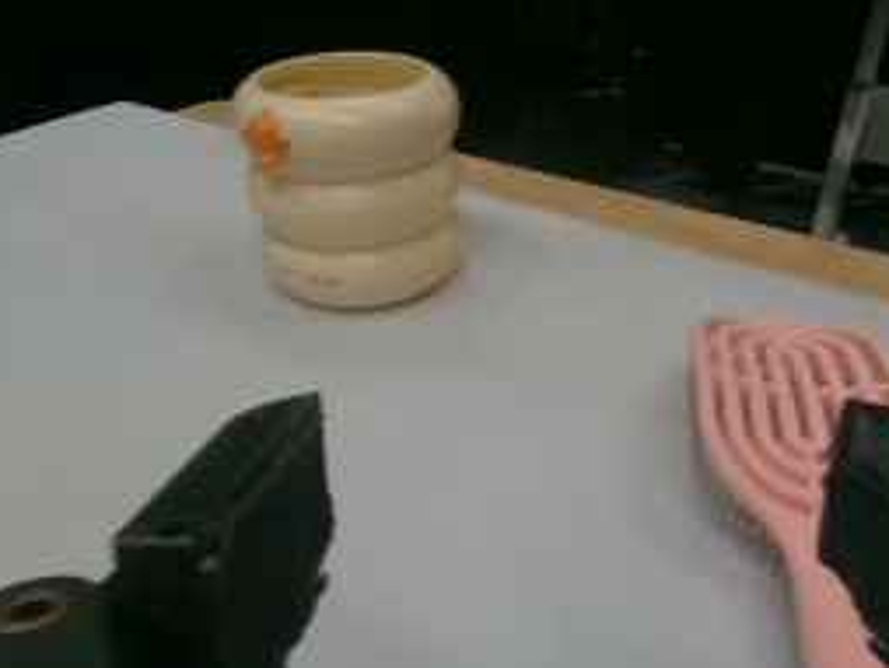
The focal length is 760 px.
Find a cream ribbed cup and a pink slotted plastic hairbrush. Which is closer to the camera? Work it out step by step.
Cream ribbed cup: at (348, 117), depth ≈ 31.2 cm
Pink slotted plastic hairbrush: at (775, 368), depth ≈ 27.5 cm
Depths: 27.5 < 31.2
Closer: pink slotted plastic hairbrush
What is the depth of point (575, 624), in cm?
22.7
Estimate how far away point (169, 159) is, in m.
0.535
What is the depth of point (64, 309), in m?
0.373
